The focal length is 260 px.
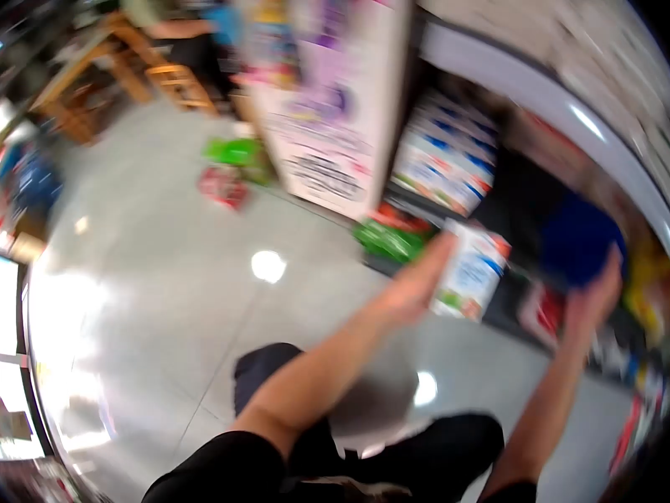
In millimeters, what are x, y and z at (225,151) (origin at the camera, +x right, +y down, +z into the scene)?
(-397, -366, 831)

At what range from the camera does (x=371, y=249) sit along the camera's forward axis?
0.665 meters

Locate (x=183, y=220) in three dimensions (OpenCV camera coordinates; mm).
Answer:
(-572, -117, 851)

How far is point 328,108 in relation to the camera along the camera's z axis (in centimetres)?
38.9

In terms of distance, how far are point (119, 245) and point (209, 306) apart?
63.7 centimetres

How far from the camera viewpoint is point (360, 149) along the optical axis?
1.498ft

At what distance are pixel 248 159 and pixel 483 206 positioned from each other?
0.749 meters

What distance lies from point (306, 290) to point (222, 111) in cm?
87.5

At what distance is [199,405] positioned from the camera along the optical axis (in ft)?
2.242

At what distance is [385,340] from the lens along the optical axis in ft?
1.033

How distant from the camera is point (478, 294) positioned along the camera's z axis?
10.81 inches

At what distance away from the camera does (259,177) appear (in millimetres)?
828

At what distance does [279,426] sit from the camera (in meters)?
0.247

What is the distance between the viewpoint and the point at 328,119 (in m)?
0.411

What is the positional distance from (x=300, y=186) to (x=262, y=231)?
0.232m

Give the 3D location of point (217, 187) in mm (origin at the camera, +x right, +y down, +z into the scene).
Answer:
(-396, -216, 785)

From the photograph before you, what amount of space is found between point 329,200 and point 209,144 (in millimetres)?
545

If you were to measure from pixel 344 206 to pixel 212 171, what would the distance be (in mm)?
485
